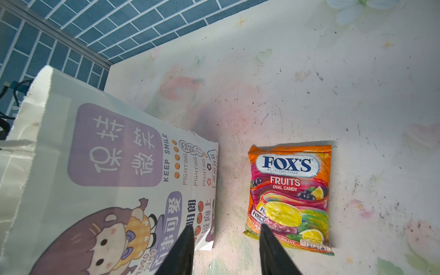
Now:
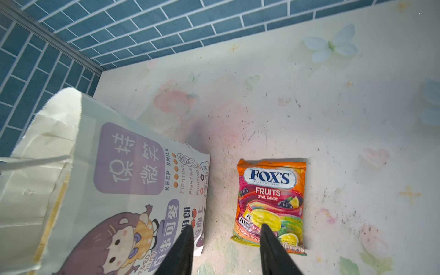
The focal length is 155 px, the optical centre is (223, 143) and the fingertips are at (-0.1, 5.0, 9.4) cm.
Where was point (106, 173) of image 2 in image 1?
[86, 163]
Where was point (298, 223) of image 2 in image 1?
[323, 218]
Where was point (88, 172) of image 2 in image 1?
[59, 161]
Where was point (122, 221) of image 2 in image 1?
[109, 217]
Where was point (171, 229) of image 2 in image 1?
[174, 224]
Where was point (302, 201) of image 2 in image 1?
[327, 192]
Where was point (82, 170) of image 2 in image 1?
[50, 158]
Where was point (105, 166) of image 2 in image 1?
[84, 154]
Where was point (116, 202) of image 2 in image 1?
[101, 196]
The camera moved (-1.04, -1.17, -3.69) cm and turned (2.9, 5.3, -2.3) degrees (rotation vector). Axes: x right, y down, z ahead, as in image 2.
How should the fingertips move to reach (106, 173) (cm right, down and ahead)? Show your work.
Match in image 1: (86, 163)
Lens distortion: small
Corrected for the turn = (86, 163) rotated by (-2.9, -5.3, 2.3) degrees = (56, 167)
Shift in x = 56 - 106 = -50 px
Pixels from centre = 56 - 223 = -167 px
Depth = (focal length * move right - pixels from centre * move ahead) / shift = (155 * (-1.04) - (-167) * (-3.69)) / (-50) = (-161.2 - 616.23) / (-50) = -777.43 / (-50) = 15.5 cm
Right of the camera ≈ -11.7 cm
Down from the camera ≈ 2.8 cm
Offset = (right, down, depth) - fingertips = (-11.7, 2.8, 15.5) - (-0.1, 5.0, 9.4) = (-11.6, -2.2, 6.1) cm
Is that point where the fingertips would close? no
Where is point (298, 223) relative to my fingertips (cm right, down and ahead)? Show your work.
Match in image 1: (323, 218)
Lens distortion: small
Corrected for the turn = (323, 218) rotated by (-2.9, -5.3, 2.3) degrees = (303, 227)
Shift in x = 303 - 298 = 5 px, too small to triangulate
Estimated depth ≈ 26.7 cm
Right of the camera ≈ 12.8 cm
Down from the camera ≈ 12.9 cm
Offset = (right, down, depth) - fingertips = (12.8, 12.9, 26.7) - (-0.1, 5.0, 9.4) = (12.9, 7.9, 17.3) cm
Is that point where the fingertips would close? no
